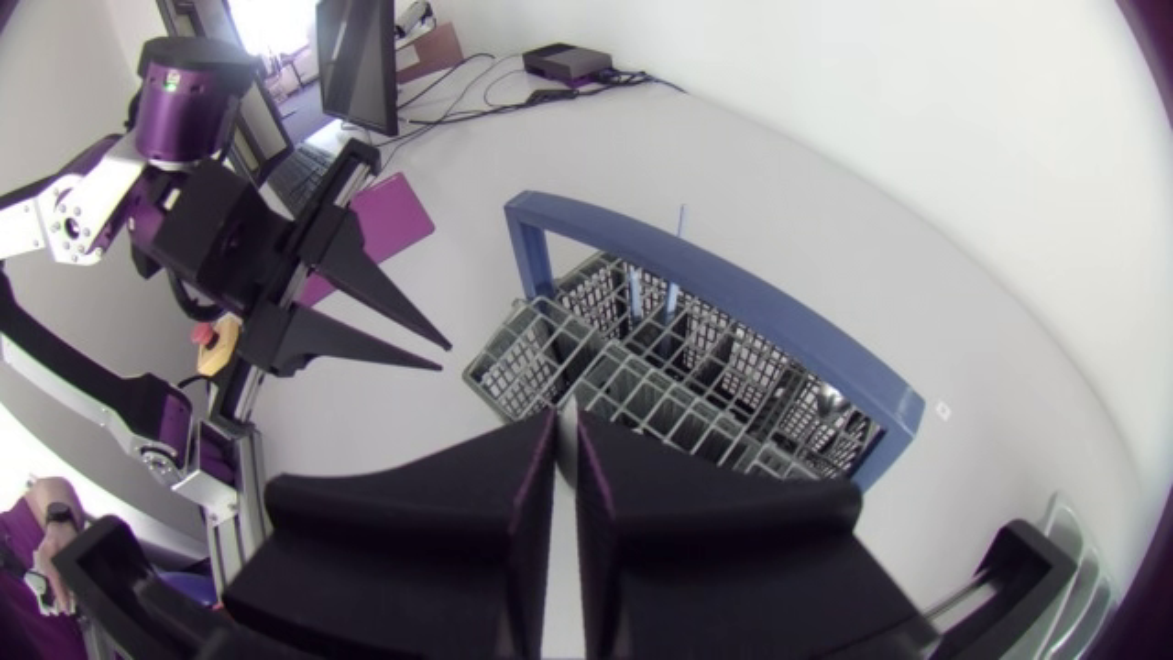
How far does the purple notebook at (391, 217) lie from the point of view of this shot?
60.8 cm.
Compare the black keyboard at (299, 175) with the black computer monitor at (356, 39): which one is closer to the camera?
The black computer monitor.
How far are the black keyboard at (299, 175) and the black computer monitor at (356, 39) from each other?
34.8 cm.
